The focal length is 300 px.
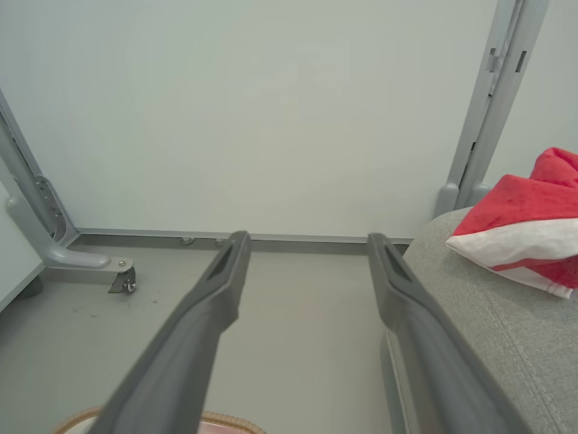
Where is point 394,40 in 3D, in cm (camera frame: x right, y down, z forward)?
(18.3, -30.5, 49.9)

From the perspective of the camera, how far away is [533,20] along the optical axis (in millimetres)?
459

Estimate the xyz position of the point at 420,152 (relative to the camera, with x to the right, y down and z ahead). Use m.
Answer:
(0.274, -0.133, 0.605)

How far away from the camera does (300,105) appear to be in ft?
1.89

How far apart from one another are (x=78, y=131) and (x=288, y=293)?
59.3cm

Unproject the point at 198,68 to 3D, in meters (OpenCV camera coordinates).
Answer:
(-0.170, -0.279, 0.553)

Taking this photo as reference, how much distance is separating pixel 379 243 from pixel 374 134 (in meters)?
0.54

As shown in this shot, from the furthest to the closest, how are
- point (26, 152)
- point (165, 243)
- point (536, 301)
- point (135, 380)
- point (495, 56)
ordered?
point (165, 243), point (26, 152), point (495, 56), point (536, 301), point (135, 380)

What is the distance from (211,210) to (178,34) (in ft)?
1.24

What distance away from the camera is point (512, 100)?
1.741 ft

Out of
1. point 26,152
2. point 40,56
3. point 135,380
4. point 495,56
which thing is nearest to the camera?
point 135,380

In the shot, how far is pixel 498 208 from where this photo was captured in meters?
0.27

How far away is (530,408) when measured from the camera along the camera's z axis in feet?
0.66

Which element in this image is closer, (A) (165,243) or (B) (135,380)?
(B) (135,380)

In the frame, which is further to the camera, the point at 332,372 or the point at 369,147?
the point at 369,147

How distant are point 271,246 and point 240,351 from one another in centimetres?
31.5

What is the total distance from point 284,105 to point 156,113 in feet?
0.87

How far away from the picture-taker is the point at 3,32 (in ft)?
1.76

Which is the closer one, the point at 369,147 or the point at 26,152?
the point at 369,147

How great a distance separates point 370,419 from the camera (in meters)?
0.48

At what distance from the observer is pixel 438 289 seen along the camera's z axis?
1.066ft

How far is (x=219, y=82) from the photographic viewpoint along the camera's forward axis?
0.56 m

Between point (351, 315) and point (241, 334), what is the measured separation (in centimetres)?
23.9
